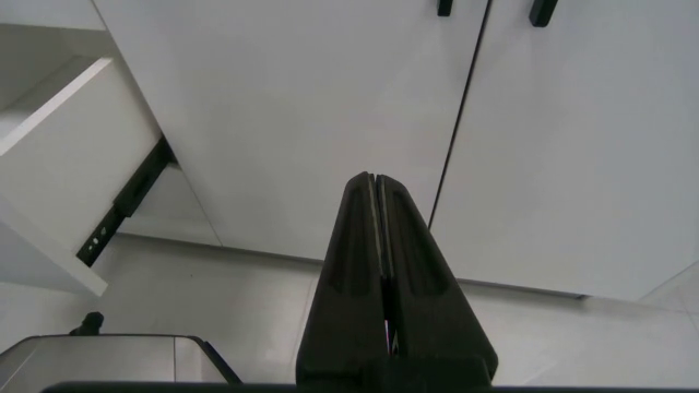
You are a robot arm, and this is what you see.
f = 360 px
sensor-to-spot at (259, 149) distance: 0.467m
the spot at (192, 164)-the spot at (30, 203) closer to camera: the spot at (30, 203)
the spot at (222, 121) depth from viewpoint: 0.439m
d(the spot at (30, 203), the spot at (641, 226)): 0.720m
the spot at (587, 170) observed depth: 0.423m
the spot at (167, 108) to the spot at (587, 170) straight line: 0.513m
the spot at (167, 108) z-depth: 0.436m
